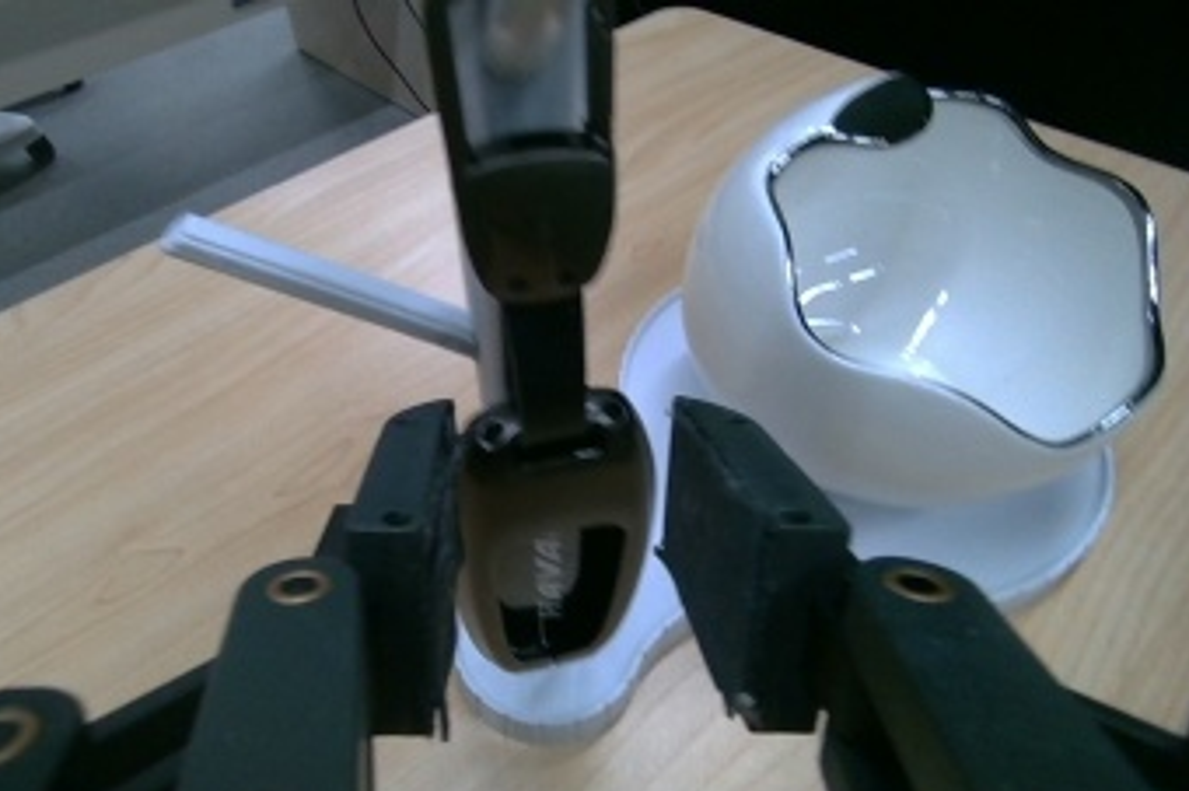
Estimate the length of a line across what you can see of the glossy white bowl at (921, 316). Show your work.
Real size ≈ 12.1 cm
Edge pixels: (728, 174), (1117, 429)
Apparent size = √((1117 − 728)² + (429 − 174)²) = 465 px
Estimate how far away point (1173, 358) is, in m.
0.30
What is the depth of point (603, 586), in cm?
15.2
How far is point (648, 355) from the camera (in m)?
0.30
